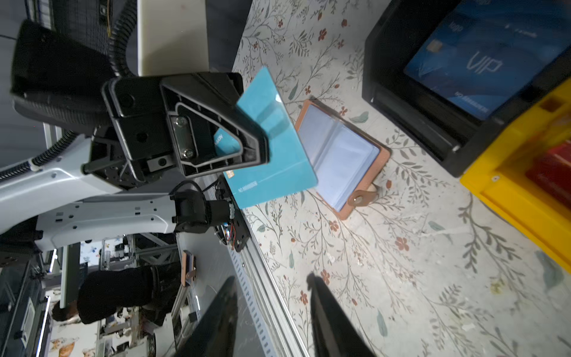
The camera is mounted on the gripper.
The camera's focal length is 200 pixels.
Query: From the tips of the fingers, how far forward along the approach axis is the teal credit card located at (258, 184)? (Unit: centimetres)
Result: About 4.3 centimetres.
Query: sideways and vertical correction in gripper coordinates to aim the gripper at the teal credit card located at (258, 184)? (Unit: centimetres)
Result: 1.2 centimetres to the left; 3.0 centimetres up.
